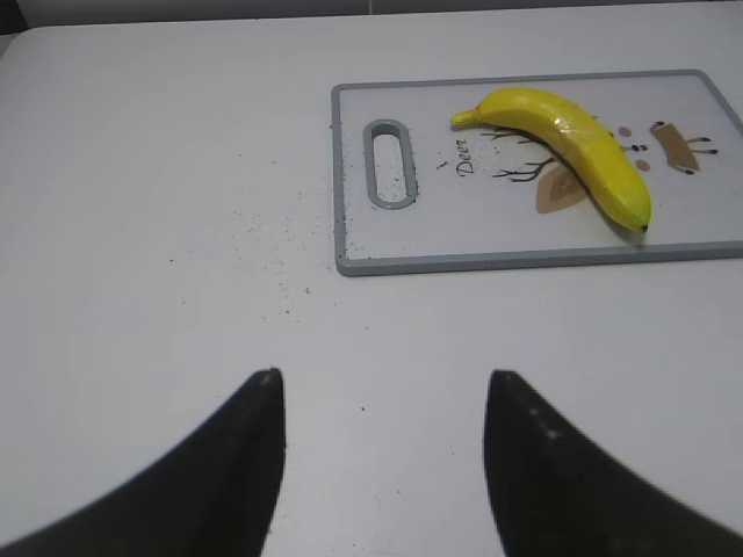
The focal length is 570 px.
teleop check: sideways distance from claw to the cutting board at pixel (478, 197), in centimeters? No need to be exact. Right 8cm
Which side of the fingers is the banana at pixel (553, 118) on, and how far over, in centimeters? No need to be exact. Right 14cm
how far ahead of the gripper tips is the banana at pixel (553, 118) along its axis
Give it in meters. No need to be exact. 0.37m
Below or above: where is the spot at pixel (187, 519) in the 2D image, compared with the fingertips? Below
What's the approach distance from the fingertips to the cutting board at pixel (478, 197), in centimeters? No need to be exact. 34cm
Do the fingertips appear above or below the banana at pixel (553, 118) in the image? Below
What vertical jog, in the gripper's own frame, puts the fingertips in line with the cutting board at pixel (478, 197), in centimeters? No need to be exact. Down 4cm
